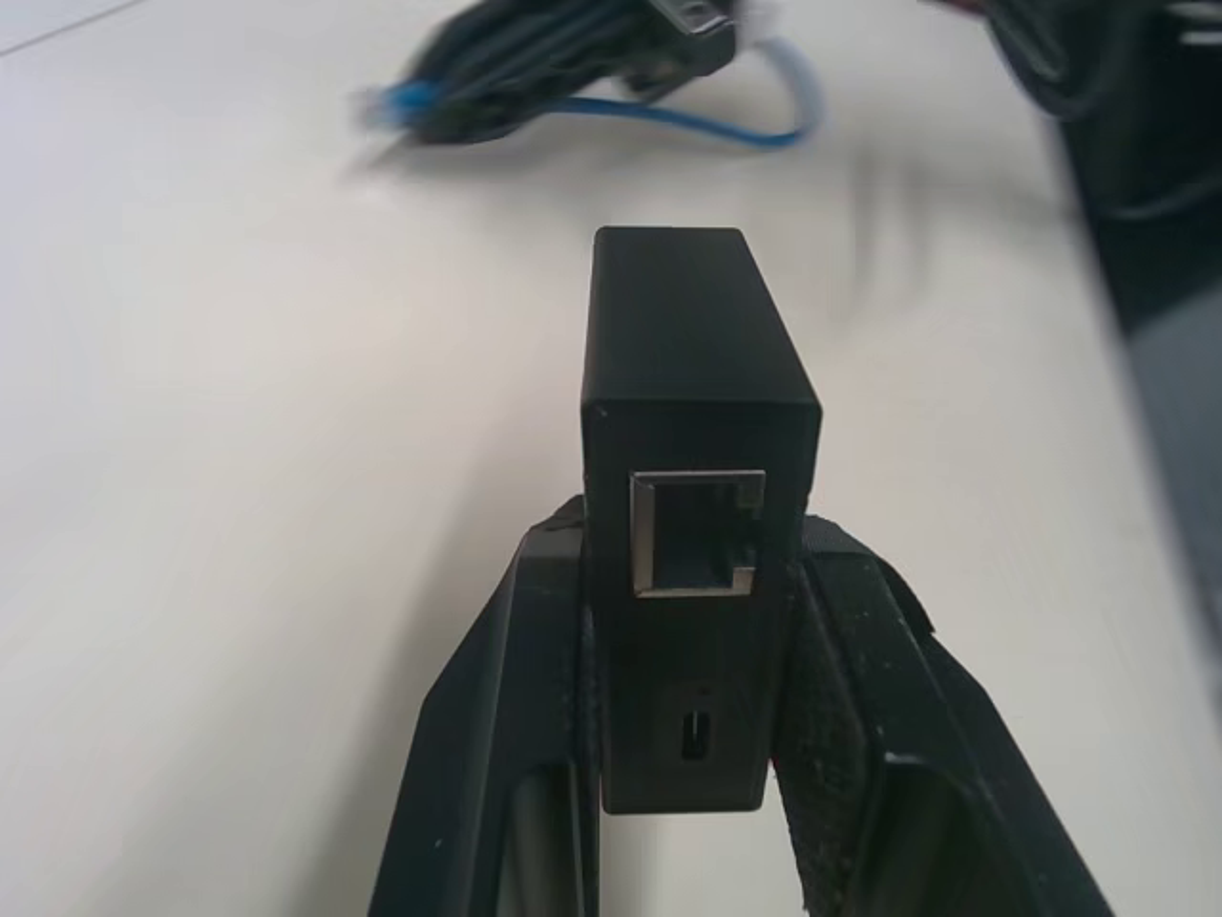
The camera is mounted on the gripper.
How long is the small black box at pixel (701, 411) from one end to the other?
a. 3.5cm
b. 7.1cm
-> b. 7.1cm
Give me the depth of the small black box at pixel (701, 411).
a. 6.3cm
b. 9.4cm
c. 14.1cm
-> a. 6.3cm
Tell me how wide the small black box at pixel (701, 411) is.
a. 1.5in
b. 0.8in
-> b. 0.8in
